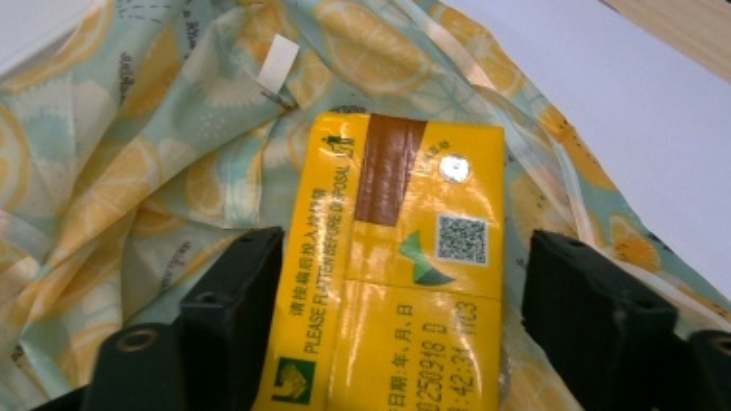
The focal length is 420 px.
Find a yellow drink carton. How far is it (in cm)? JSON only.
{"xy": [382, 367], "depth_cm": 6.9}
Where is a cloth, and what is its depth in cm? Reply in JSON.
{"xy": [131, 150], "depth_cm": 14.3}
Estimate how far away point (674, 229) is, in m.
0.203
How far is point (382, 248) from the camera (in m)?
0.076
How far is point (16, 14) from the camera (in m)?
0.218
